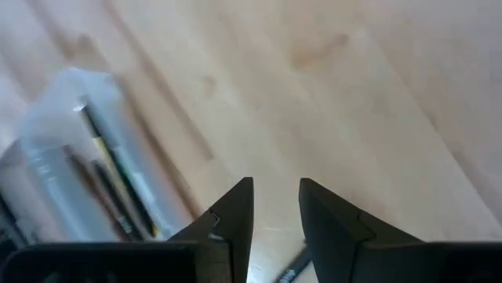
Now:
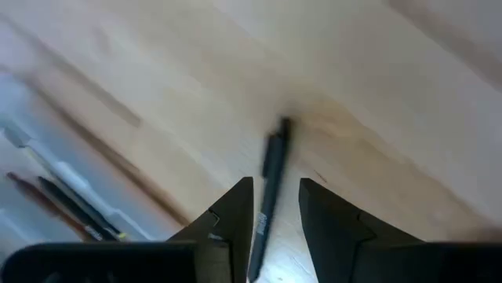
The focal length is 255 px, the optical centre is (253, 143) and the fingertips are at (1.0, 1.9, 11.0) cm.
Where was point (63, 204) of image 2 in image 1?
[104, 190]
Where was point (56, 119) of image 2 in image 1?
[135, 125]
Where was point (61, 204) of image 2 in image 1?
[102, 189]
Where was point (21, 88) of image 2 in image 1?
[116, 91]
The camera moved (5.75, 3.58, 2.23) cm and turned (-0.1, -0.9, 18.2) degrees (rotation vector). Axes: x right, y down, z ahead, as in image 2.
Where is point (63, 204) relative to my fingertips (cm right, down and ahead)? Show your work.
Same point in image 1: (104, 190)
Lens distortion: small
With the camera's turn undone = (104, 190) rotated by (0.1, 0.9, -18.2) degrees = (131, 232)
Shift in x = 131 - 63 = 68 px
Pixels from centre = 131 - 253 = -122 px
Depth = (focal length · move right - pixels from centre · move ahead) / shift = (255 · 5.75 - (-122) · 2.23) / 68 = (1466.25 - (-272.06)) / 68 = 1738.31 / 68 = 25.6 cm
Right of the camera ≈ -19.3 cm
Down from the camera ≈ 6.2 cm
From the fingertips = (right, down, depth) - fingertips = (-19.3, 6.2, 25.6) - (1.0, 1.9, 11.0) = (-20.3, 4.3, 14.6) cm
Between the fingers? no
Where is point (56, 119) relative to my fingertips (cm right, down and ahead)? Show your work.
Same point in image 1: (135, 125)
Lens distortion: small
With the camera's turn undone = (135, 125) rotated by (0.1, 0.9, -18.2) degrees = (140, 162)
Shift in x = 140 - 56 = 84 px
Pixels from centre = 140 - 253 = -113 px
Depth = (focal length · move right - pixels from centre · move ahead) / shift = (255 · 5.75 - (-113) · 2.23) / 84 = (1466.25 - (-251.99)) / 84 = 1718.24 / 84 = 20.5 cm
Right of the camera ≈ -16.1 cm
Down from the camera ≈ -2.0 cm
From the fingertips = (right, down, depth) - fingertips = (-16.1, -2.0, 20.5) - (1.0, 1.9, 11.0) = (-17.1, -3.9, 9.5) cm
Between the fingers? no
